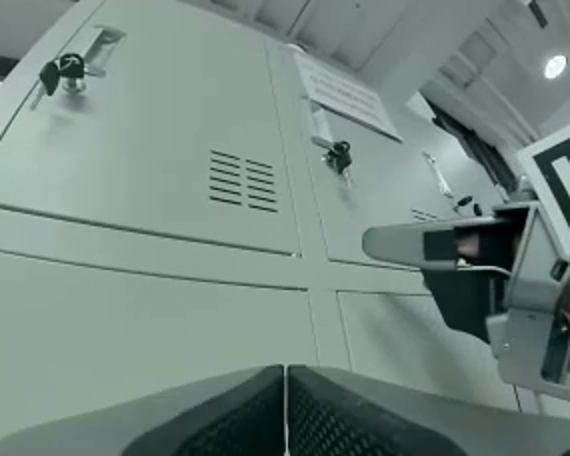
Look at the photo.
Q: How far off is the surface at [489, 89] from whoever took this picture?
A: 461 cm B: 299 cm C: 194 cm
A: A
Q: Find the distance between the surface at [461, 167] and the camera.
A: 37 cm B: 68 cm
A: B
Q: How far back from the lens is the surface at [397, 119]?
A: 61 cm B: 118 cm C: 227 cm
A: A
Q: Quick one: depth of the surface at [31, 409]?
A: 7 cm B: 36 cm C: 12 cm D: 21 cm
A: C
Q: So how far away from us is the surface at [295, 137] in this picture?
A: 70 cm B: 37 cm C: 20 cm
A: B
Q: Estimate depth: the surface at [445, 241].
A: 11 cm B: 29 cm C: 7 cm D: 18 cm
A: D
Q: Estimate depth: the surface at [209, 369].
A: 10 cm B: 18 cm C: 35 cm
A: B
